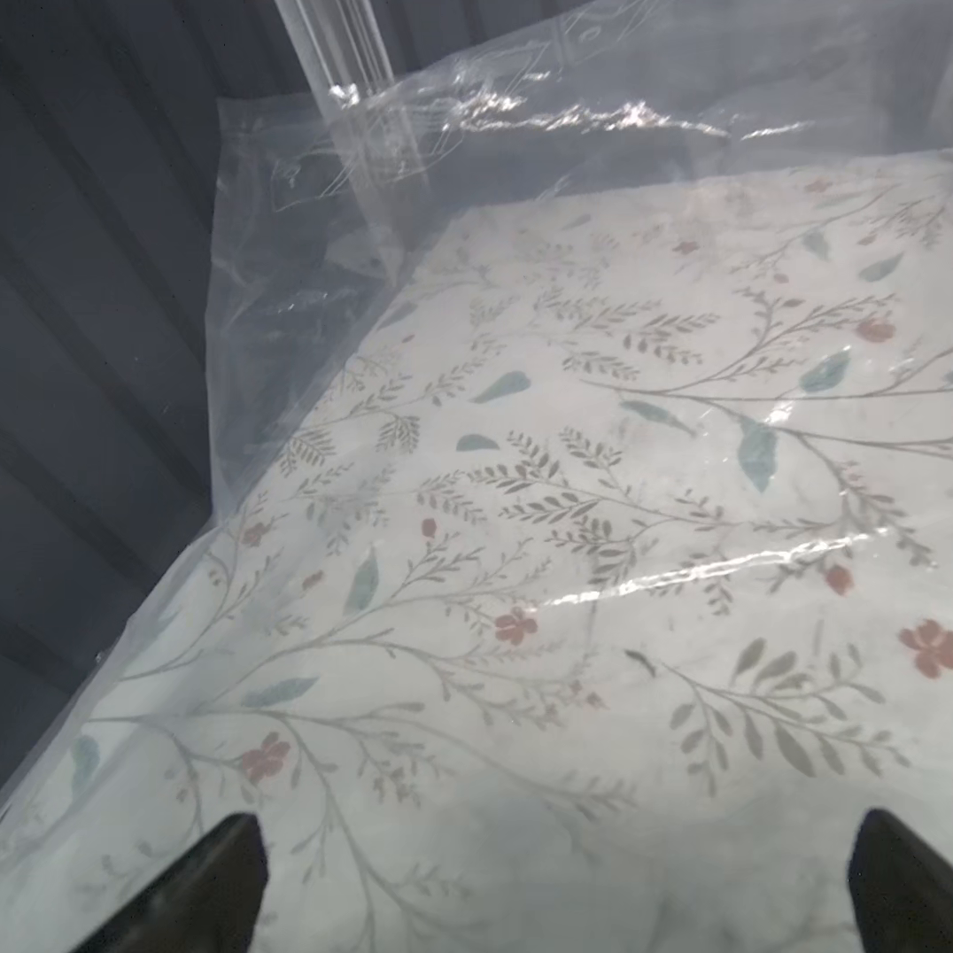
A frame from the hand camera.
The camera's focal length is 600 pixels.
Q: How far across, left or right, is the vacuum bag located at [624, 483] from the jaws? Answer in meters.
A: right 0.029
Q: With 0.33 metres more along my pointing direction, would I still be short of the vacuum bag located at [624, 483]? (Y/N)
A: N
